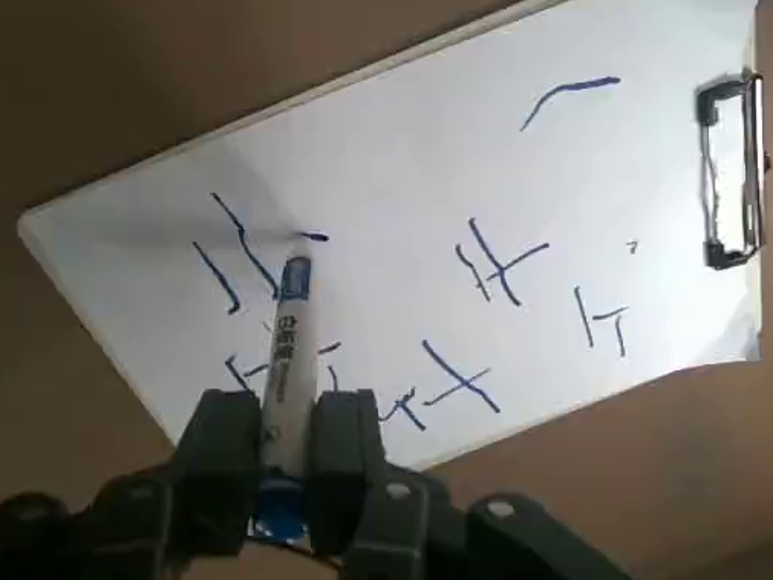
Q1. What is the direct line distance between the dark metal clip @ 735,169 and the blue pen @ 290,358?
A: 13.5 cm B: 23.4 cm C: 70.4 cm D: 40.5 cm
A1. B

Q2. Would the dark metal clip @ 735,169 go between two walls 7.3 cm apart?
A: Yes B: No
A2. A

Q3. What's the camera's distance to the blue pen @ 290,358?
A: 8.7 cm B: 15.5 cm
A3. B

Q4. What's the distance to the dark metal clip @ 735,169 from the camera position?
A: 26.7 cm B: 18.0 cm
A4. A

